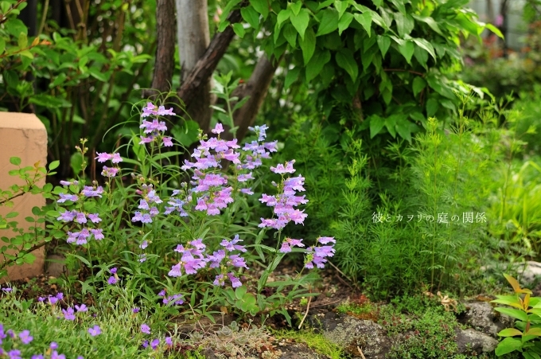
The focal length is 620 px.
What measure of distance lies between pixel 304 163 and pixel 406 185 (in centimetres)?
59

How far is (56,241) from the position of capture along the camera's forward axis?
132 inches

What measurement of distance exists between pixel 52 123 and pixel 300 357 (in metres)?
2.55

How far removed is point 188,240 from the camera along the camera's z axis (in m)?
2.56

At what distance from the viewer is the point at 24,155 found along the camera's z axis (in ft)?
9.44

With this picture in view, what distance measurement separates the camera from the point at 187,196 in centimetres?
260

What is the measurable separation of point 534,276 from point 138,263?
201 cm

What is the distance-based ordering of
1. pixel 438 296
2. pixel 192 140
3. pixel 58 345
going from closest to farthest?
pixel 58 345 → pixel 438 296 → pixel 192 140

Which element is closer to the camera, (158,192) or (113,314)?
(113,314)

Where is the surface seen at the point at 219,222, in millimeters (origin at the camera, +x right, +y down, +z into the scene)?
(-219, 184, 2645)

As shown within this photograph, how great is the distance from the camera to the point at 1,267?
258 cm

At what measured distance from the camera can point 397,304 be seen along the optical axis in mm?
2867

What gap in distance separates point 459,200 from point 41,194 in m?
1.97

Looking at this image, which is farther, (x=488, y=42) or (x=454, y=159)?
(x=488, y=42)

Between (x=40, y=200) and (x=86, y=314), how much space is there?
787 millimetres

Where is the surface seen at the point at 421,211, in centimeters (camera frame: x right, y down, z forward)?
(72, 15, 297)

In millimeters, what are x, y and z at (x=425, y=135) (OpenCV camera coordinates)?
(802, -227, 3205)

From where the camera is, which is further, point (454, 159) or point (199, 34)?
point (199, 34)

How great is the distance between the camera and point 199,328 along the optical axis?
2.54m

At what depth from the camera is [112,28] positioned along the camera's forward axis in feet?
14.3

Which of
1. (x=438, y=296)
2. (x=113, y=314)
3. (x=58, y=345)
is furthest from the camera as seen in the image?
(x=438, y=296)

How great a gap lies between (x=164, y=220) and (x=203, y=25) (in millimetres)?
1421

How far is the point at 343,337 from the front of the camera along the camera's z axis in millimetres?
2658
